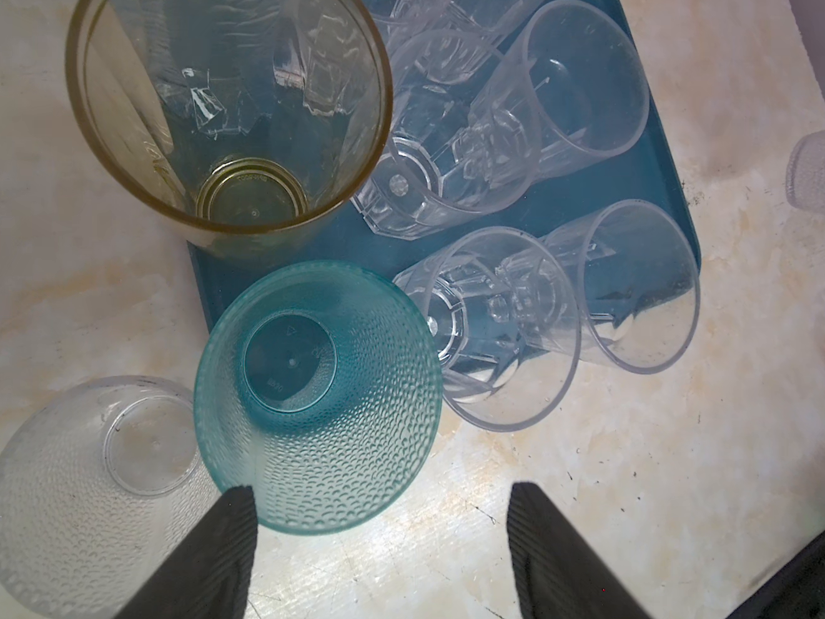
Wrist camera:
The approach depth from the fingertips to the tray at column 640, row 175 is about 0.29 meters.
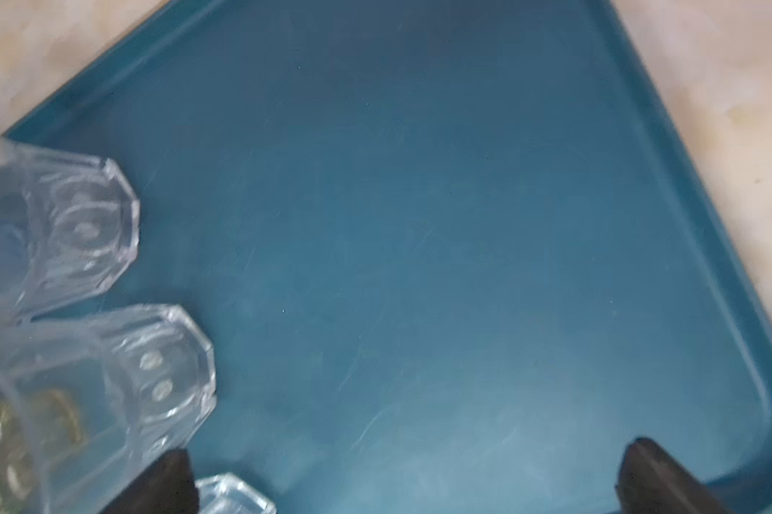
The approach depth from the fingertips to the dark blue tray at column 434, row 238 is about 0.11 meters.
